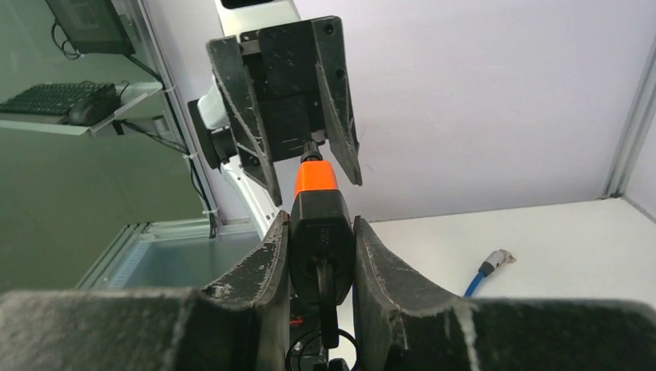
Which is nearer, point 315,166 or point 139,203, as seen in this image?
point 315,166

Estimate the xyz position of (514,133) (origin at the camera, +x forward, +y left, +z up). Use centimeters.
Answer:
(79.8, -43.7, 12.2)

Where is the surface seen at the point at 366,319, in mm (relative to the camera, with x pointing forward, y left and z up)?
(88, -10, -34)

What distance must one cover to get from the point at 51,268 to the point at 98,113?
55.33 inches

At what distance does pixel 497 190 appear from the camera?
2.891ft

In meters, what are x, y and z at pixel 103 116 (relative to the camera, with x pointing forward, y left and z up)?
(0.628, 0.412, 0.127)

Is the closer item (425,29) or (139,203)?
(425,29)

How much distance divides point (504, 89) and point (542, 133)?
154 millimetres

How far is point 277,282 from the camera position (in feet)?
0.266

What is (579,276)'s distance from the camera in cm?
63.6

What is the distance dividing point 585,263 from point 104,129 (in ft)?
3.454

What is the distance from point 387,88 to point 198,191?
0.523m

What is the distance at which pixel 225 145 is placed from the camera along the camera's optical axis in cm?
60.3

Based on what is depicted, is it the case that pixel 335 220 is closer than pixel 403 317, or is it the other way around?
pixel 403 317

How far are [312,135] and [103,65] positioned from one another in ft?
2.321

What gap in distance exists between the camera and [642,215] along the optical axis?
750mm

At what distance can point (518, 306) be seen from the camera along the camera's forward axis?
34mm

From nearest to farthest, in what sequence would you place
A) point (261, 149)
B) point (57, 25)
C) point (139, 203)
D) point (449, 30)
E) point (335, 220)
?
point (335, 220)
point (261, 149)
point (449, 30)
point (57, 25)
point (139, 203)

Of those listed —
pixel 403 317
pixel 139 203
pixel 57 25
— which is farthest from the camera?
pixel 139 203

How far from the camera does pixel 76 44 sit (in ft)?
2.361

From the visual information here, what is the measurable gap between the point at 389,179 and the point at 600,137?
19.73 inches

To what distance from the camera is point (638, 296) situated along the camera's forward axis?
58.7cm

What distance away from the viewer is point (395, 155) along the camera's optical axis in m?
0.835
